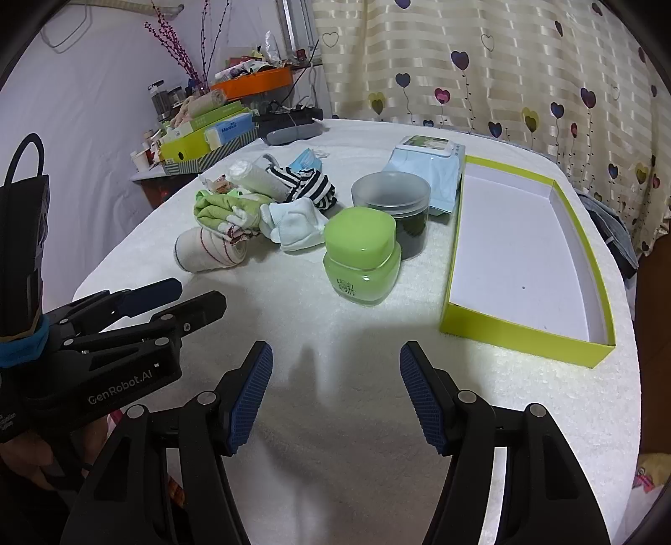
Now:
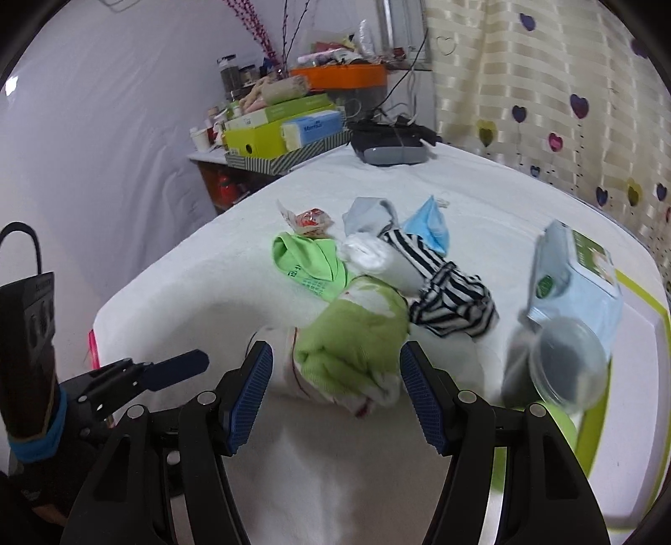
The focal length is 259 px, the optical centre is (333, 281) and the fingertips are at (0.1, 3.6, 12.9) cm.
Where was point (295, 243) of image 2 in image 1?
[210, 196]
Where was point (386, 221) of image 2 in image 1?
[267, 165]
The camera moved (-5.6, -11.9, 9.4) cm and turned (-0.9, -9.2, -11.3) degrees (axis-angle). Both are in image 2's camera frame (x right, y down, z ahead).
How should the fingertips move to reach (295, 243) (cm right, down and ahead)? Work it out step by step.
Match in image 1: (210, 196)
Lens distortion: too large to triangulate
Estimated depth ≈ 25.2 cm
Right of the camera = (x - centre x) × depth / focal length = (295 - 333) × 25.2 / 259 = -3.7 cm
Down from the camera = (y - centre y) × depth / focal length = (243 - 281) × 25.2 / 259 = -3.7 cm
From the fingertips = (right, down, depth) - fingertips = (-3.7, -3.7, 25.2) - (0.1, 3.6, 12.9) = (-3.8, -7.3, 12.3) cm
Would closing now pinch that exact spot? no
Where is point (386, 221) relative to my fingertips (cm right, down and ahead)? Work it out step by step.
Match in image 1: (267, 165)
Lens distortion: too large to triangulate
Estimated depth ≈ 24.2 cm
Right of the camera ≈ 5.1 cm
Down from the camera ≈ -5.8 cm
From the fingertips = (right, down, depth) - fingertips = (5.1, -5.8, 24.2) - (0.1, 3.6, 12.9) = (5.0, -9.4, 11.3) cm
Would closing now pinch that exact spot? no
